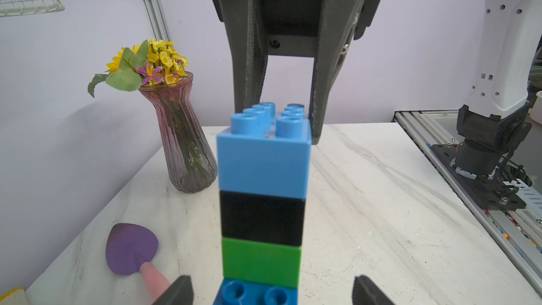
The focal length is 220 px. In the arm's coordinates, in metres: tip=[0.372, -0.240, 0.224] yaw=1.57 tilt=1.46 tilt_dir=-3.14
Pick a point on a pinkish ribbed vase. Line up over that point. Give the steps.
Pinkish ribbed vase: at (186, 142)
Going straight down, the gripper lands at: (277, 287)
Gap right in the picture: about -0.185 m
Gap up in the picture: about 0.330 m
Picture right, in the arm's axes = (cos(yaw), sin(yaw)) = (cos(1.57), sin(1.57)) = (0.001, 1.000)
Picture up, in the arm's axes = (-sin(yaw), cos(yaw)) = (-1.000, 0.001)
Move = gap right * picture right + gap up * picture up = -0.185 * (0.001, 1.000) + 0.330 * (-1.000, 0.001) = (-0.330, -0.185) m
Target = tip + move = (0.372, -0.240) + (-0.330, -0.185) = (0.042, -0.425) m
Length of the move = sqrt((-0.330)^2 + (-0.185)^2) = 0.378 m
Lined up to begin with (within 0.02 m)? 0.378 >= 0.02, so no
